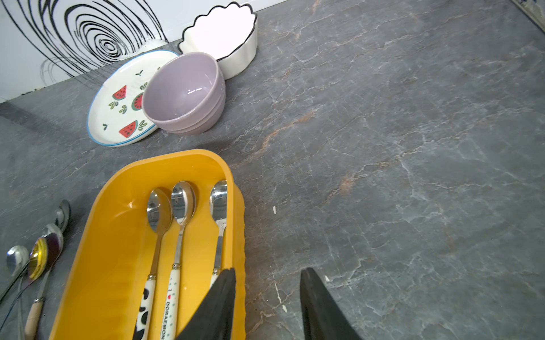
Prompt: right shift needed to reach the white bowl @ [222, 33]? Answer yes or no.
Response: No

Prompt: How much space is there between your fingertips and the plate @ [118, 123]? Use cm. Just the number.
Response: 39

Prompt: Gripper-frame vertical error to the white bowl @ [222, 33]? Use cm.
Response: 14 up

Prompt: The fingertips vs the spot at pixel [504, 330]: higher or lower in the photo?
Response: Higher

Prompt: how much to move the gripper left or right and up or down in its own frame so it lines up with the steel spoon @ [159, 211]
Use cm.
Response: 13 left; 6 down

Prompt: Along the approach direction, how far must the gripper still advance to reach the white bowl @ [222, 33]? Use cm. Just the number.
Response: 37

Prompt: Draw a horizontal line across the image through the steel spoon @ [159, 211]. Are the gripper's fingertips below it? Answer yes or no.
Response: Yes

